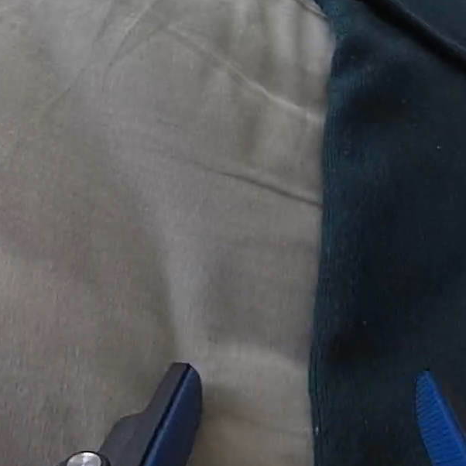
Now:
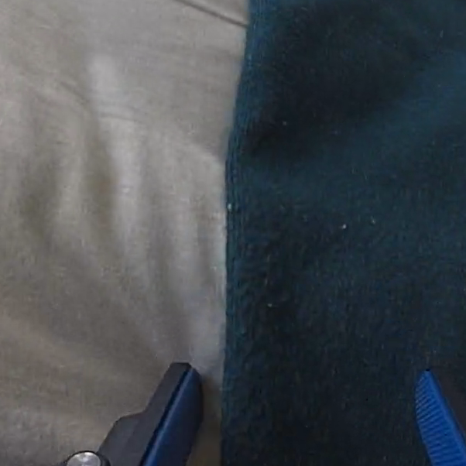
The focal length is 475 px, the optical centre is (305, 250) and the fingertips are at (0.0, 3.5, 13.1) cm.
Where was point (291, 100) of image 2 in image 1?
[370, 295]
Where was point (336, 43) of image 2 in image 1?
[409, 214]
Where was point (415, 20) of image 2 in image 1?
out of view
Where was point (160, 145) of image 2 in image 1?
[239, 362]
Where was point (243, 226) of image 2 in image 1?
[330, 449]
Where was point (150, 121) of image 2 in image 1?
[228, 333]
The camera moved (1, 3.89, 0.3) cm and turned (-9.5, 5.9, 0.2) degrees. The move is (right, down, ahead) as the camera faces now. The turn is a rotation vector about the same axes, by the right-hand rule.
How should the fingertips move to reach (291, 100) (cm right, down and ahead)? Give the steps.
Same point in image 1: (370, 295)
Lens distortion: small
Without the rotation = (370, 295) rotated by (9.5, -5.9, -0.2) degrees = (321, 216)
Shift in y = 216 − 100 = 116 px
Pixels from centre = 216 − 250 = -34 px
Depth = (focal length × move down − pixels from centre × move ahead) / shift = (475 × 3.89 − (-34) × 0.3) / 116 = (1847.75 − (-10.2)) / 116 = 1857.95 / 116 = 16.0 cm
Right of the camera ≈ -0.5 cm
Down from the camera ≈ -5.2 cm
From the fingertips = (right, down, depth) − fingertips = (-0.5, -5.2, 16.0) − (0.0, 3.5, 13.1) = (-0.5, -8.7, 2.9) cm
Would closing now pinch that exact spot? no
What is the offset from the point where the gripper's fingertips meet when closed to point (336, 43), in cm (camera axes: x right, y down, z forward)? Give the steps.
Same point in image 1: (409, 214)
Lens distortion: too large to triangulate
Estimated depth ≈ 17.8 cm
Right of the camera ≈ 1.2 cm
Down from the camera ≈ -8.3 cm
From the fingertips = (right, down, depth) − fingertips = (1.2, -8.3, 17.8) − (0.0, 3.5, 13.1) = (1.2, -11.8, 4.7) cm
Would closing now pinch that exact spot? no
